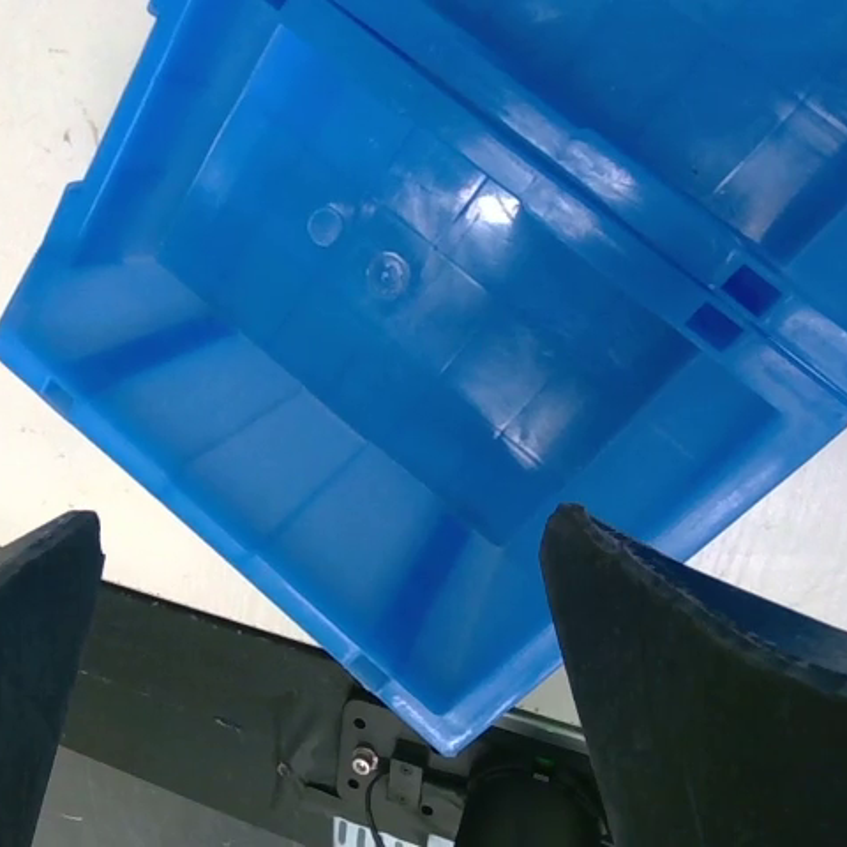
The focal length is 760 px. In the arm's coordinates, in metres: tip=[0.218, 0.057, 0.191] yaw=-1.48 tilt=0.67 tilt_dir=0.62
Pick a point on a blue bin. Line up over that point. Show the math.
Blue bin: at (401, 316)
Spot straight below the gripper: (490, 347)
Error right in the picture ≈ -0.037 m
Error up in the picture ≈ 0.010 m
Picture right, in the arm's axes = (cos(yaw), sin(yaw)) = (cos(-1.48), sin(-1.48)) = (0.091, -0.996)
Picture up, in the arm's axes = (-sin(yaw), cos(yaw)) = (0.996, 0.091)
Move = error right · picture right + error up · picture up = -0.037 · (0.091, -0.996) + 0.010 · (0.996, 0.091) = (0.007, 0.038) m
Target = tip + move = (0.218, 0.057) + (0.007, 0.038) = (0.225, 0.095) m
Distance to move = √(0.007² + 0.038²) = 0.039 m
Lined up before the move (within 0.02 m)? 0.039 ≥ 0.02, so no
